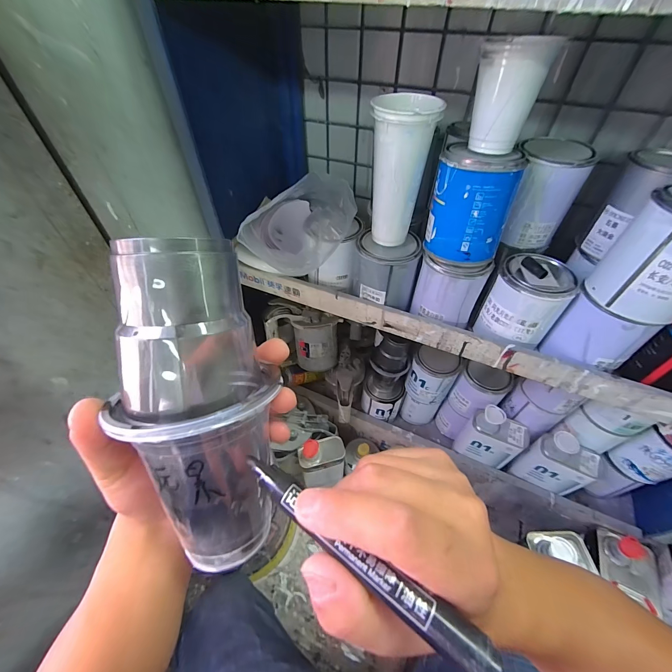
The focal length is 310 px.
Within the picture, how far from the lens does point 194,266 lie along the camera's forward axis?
0.154 m

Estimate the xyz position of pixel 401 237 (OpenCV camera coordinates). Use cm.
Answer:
(10.2, -15.4, 47.8)

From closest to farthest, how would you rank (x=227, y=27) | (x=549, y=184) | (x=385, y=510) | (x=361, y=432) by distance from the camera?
(x=385, y=510)
(x=549, y=184)
(x=227, y=27)
(x=361, y=432)

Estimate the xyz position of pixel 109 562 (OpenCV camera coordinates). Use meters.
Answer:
(-0.165, 0.165, 0.223)

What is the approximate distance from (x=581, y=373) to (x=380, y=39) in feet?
1.986

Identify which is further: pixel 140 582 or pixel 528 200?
pixel 528 200

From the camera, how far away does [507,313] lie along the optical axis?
1.536 ft

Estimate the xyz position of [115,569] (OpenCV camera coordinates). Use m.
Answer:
(-0.158, 0.168, 0.220)

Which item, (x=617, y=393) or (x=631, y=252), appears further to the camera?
(x=617, y=393)

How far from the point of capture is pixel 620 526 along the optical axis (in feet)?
2.156

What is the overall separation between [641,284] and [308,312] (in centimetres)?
55.6

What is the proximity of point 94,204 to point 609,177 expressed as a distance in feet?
2.437

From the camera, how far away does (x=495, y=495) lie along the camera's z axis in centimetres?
77.5

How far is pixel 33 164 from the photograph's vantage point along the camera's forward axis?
314 mm

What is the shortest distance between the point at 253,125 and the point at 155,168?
0.256 metres

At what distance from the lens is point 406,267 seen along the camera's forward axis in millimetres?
473

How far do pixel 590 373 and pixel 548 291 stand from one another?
0.133 meters

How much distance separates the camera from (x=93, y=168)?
36.6cm

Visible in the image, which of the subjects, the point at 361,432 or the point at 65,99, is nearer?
the point at 65,99

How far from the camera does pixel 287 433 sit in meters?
0.196

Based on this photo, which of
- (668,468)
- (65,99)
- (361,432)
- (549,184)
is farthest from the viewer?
(361,432)

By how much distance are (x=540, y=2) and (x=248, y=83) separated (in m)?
0.499

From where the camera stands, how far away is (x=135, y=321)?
0.150 metres
